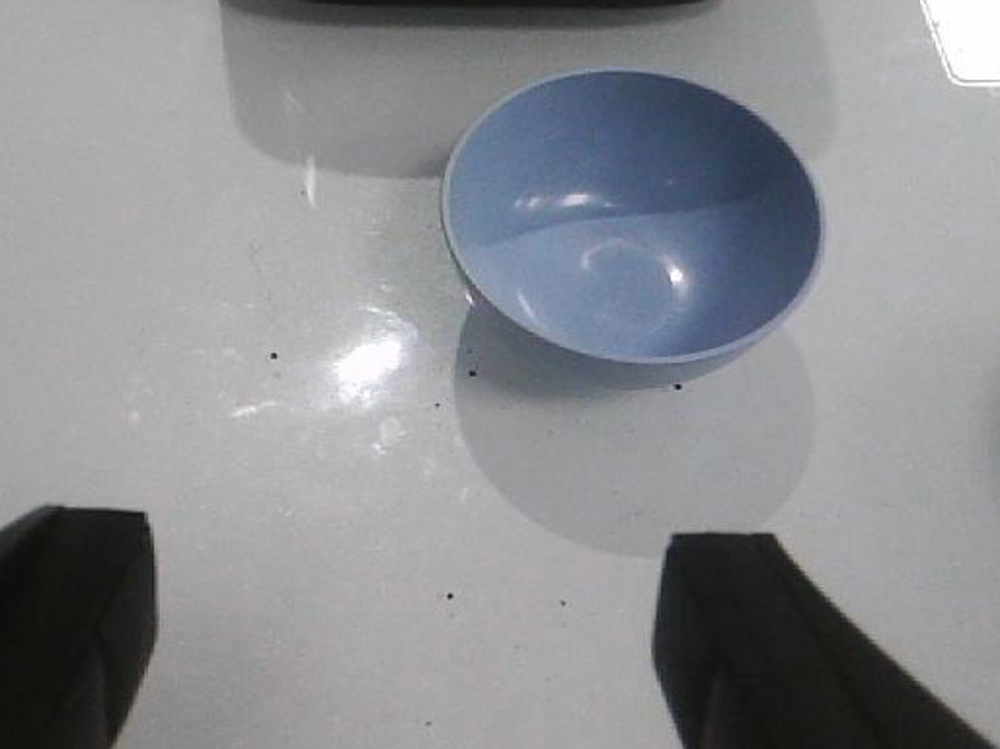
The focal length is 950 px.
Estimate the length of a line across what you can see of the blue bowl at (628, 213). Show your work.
Physical span: about 13.3 cm
Edge pixels: (453, 157), (811, 277)
Span in the image = sqrt((811 - 453)^2 + (277 - 157)^2) = 378 px
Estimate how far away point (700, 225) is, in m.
0.390
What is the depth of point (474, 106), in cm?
44.5
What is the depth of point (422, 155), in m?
0.430
